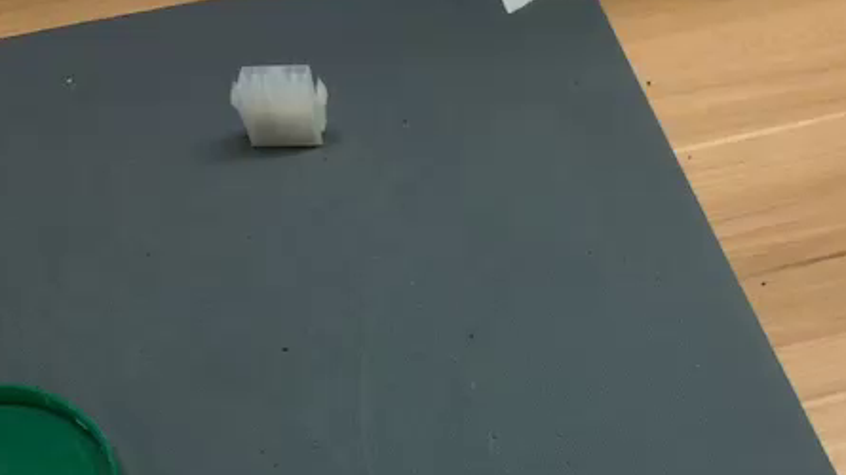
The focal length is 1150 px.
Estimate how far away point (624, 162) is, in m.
0.376
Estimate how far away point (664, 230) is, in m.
0.355
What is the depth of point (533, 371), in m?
0.323
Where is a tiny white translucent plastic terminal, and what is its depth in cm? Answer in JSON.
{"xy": [276, 99], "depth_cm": 37.3}
